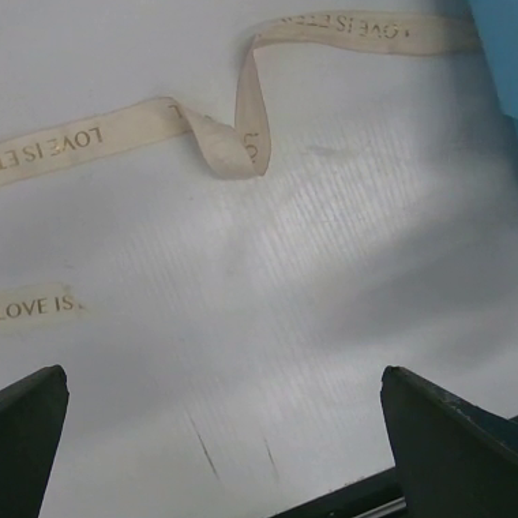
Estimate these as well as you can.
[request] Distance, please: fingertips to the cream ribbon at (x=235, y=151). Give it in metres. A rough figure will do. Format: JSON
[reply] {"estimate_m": 0.24}
